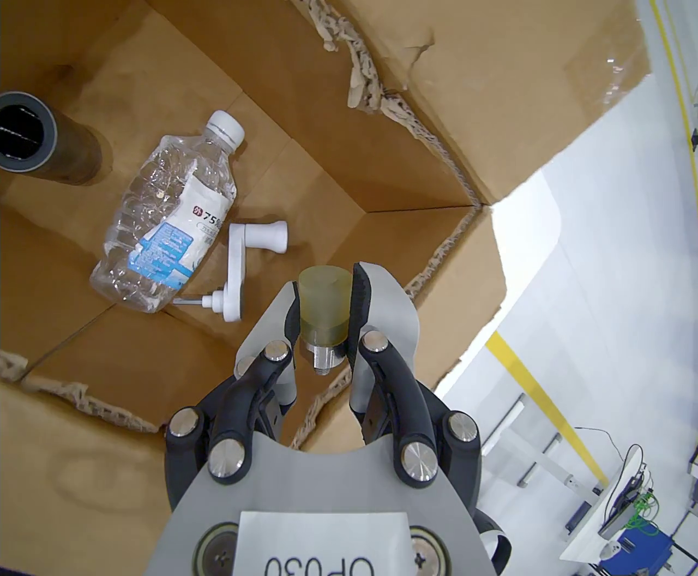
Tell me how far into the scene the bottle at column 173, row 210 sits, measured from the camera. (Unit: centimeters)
21.9
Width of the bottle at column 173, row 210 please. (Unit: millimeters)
82
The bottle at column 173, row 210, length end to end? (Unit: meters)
0.182
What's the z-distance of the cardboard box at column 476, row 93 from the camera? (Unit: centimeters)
13.0
